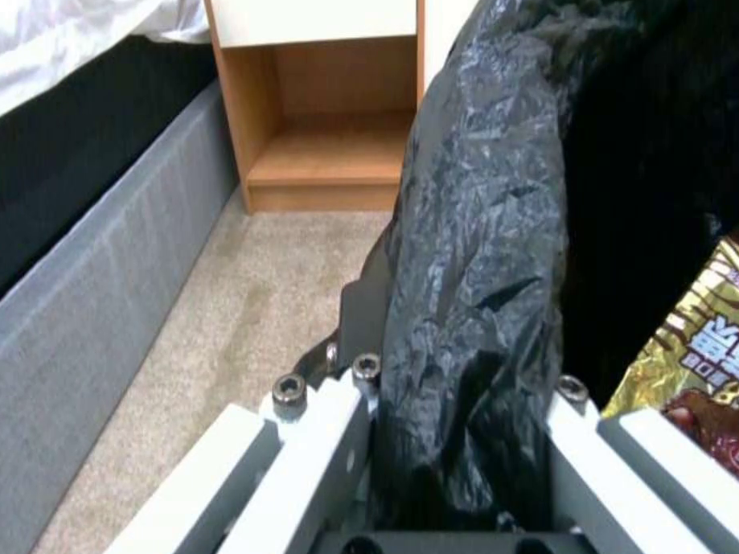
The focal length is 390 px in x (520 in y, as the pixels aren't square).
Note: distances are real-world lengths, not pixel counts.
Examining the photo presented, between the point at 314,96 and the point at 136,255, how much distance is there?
2.026 ft

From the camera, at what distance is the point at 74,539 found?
454 mm

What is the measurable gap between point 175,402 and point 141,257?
0.183 m

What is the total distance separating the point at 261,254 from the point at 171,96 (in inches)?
11.24

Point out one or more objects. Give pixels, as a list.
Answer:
- glossy black bag (478,228)

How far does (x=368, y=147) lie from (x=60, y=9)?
591mm

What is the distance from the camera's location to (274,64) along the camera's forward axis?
101.2 centimetres

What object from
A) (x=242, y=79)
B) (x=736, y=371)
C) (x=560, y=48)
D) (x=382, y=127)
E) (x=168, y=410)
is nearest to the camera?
(x=560, y=48)

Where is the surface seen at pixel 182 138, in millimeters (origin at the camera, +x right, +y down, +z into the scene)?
(-352, -194, 728)

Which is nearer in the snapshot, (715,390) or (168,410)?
(715,390)

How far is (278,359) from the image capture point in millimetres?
618

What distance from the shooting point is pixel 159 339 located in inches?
25.77

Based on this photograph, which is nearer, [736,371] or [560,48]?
[560,48]

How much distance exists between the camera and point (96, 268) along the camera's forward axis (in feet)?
1.709

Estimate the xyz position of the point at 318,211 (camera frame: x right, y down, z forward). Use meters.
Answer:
(-0.117, -0.111, 0.882)

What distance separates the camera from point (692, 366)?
0.185 meters

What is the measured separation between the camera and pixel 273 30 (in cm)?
70.7

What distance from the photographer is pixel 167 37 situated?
69.6cm
